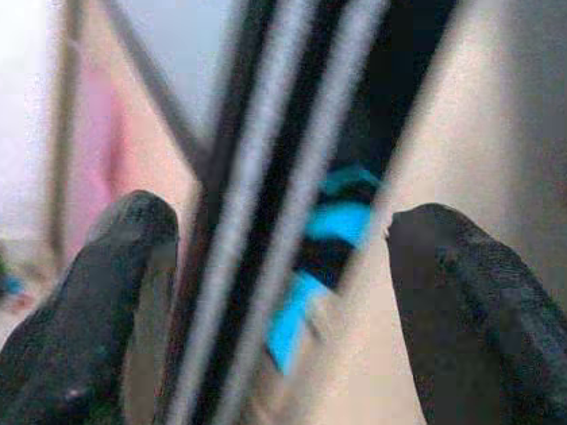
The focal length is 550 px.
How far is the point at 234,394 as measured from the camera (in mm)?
444

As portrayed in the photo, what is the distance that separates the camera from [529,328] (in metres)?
0.07

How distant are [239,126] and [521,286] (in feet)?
0.87

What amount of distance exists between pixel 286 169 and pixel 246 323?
0.424 feet

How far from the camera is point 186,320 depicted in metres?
0.40

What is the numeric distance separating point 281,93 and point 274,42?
0.03 metres

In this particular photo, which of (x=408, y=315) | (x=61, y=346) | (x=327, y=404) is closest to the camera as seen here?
(x=61, y=346)

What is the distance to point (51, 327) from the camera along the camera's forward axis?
6.2 centimetres

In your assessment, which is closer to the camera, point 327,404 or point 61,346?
point 61,346

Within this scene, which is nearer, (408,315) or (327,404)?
(408,315)

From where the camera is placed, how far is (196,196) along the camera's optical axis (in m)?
0.36

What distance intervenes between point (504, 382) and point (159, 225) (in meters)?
0.05

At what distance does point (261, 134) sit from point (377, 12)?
9.0 centimetres

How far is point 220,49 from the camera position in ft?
1.10

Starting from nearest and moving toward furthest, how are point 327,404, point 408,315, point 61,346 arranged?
point 61,346 < point 408,315 < point 327,404

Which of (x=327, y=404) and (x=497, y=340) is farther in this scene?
(x=327, y=404)

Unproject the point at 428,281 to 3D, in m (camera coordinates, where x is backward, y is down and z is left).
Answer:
(-0.083, 0.010, -0.021)

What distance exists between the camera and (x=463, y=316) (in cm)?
7.1

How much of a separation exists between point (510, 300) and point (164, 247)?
4.8cm

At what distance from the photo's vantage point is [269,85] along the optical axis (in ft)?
0.98

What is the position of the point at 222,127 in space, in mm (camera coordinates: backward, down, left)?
(-332, -52, 38)

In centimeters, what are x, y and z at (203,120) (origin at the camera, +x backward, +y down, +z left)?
(-35.8, -6.1, 5.3)

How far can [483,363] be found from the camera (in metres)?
0.07
